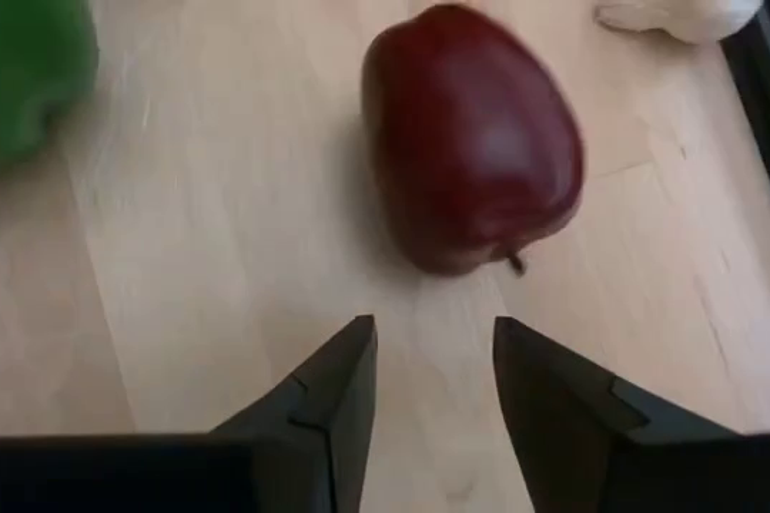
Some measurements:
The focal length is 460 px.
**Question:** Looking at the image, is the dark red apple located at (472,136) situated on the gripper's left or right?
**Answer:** Right.

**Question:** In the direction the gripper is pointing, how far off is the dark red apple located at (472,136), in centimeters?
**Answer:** 3.6 centimeters.

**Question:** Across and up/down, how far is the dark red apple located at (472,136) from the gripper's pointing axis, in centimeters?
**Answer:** 1.1 centimeters right and 4.3 centimeters up.

